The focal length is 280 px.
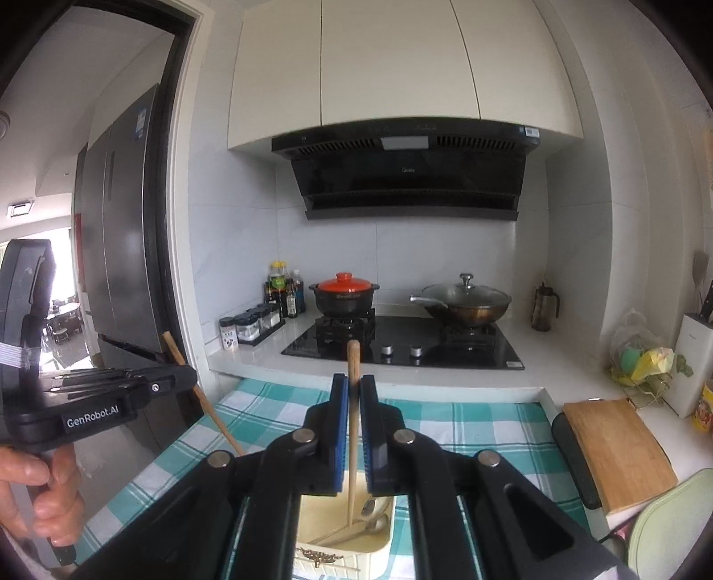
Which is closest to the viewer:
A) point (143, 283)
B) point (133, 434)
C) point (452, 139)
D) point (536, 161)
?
point (452, 139)

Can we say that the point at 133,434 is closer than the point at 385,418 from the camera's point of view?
No

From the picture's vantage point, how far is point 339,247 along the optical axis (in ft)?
4.033

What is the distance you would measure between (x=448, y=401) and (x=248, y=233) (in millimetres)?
953

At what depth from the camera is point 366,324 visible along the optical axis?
0.976 meters

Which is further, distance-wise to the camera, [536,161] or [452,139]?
[536,161]

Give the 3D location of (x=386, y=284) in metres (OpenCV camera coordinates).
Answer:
(0.155, -0.108, 1.220)

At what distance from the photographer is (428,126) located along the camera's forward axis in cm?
67.3

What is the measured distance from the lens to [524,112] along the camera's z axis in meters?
0.557

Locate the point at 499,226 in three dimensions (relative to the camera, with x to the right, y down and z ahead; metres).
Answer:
(0.636, -0.353, 1.019)

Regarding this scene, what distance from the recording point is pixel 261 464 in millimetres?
65

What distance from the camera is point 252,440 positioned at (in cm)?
54.6

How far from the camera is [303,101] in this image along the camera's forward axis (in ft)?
2.355

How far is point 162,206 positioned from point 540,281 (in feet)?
4.857

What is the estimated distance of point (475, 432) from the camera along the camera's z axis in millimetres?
534

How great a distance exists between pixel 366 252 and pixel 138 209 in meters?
0.966

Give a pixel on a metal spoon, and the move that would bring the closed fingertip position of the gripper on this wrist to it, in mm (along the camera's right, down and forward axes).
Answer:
[373, 524], offset (27, 252, 152)

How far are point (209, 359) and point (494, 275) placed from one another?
1.181 metres
